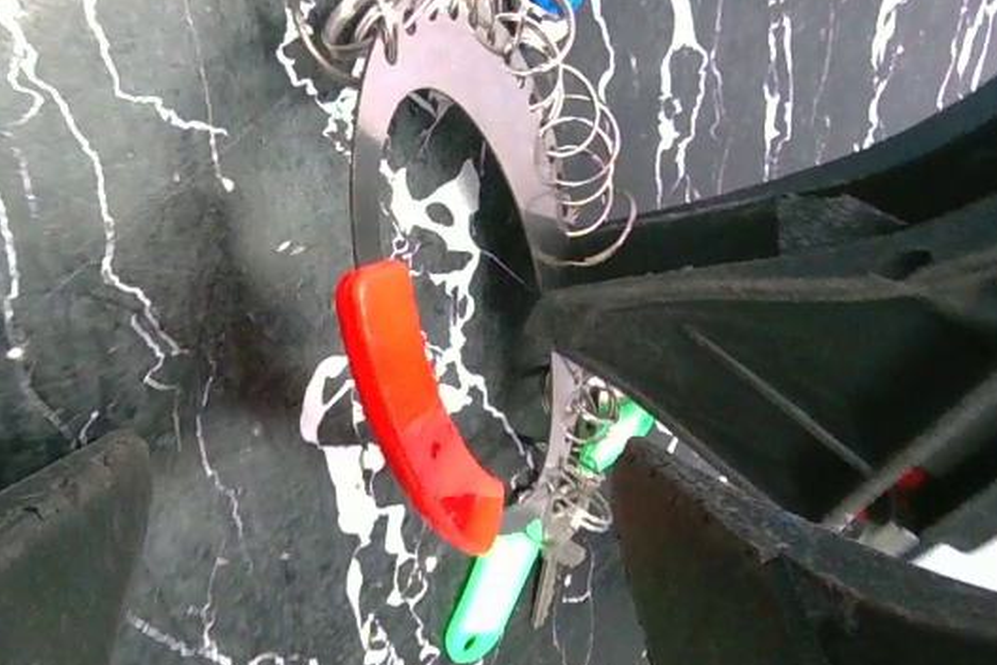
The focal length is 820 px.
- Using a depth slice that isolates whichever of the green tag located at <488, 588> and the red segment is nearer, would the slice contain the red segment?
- yes
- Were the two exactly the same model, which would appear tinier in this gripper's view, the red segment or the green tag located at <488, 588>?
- the green tag
